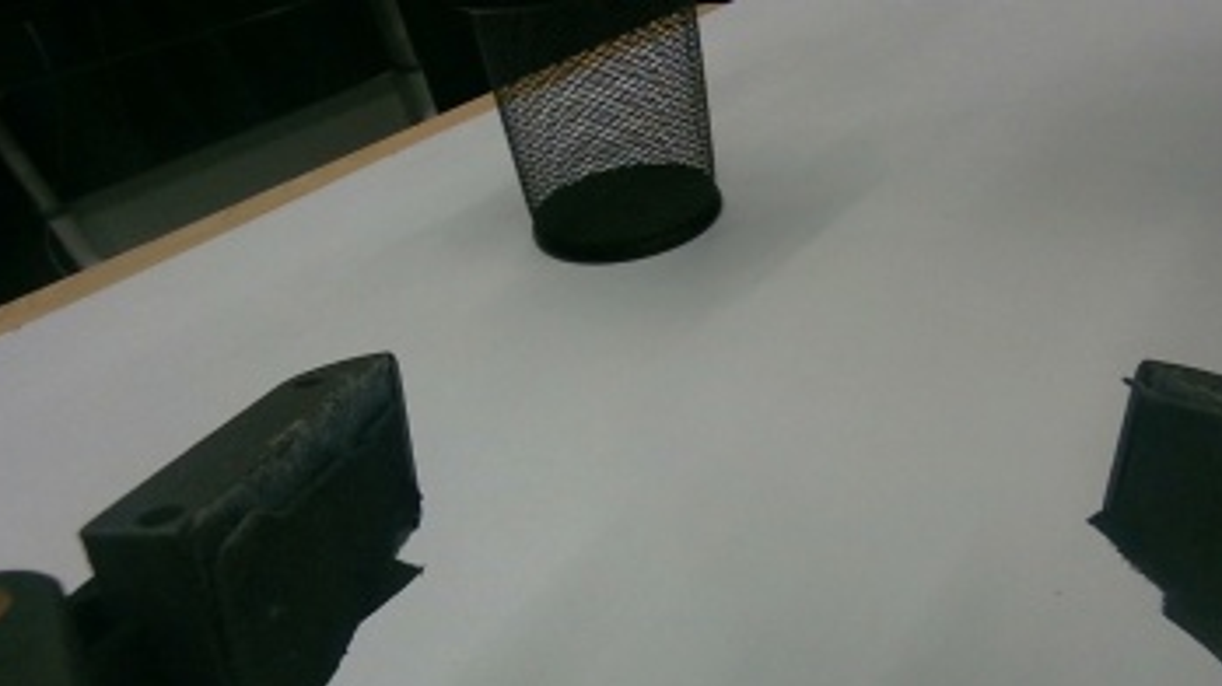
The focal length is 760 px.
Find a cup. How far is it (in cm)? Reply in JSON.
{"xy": [614, 134], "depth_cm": 28.6}
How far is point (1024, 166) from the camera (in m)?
0.330
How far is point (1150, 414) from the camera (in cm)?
8.0
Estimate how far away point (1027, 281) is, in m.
0.260
